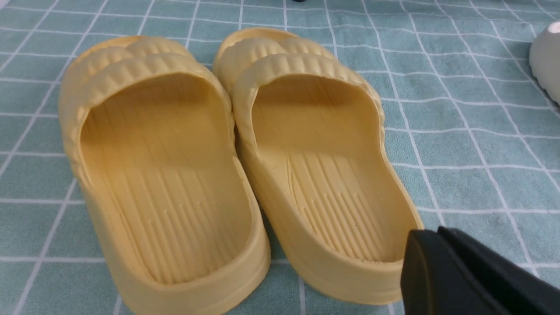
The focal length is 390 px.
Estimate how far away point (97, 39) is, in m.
0.373
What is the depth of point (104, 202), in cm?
21.7
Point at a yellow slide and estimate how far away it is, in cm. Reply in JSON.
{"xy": [146, 116], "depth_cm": 27.6}
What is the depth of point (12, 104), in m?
0.301
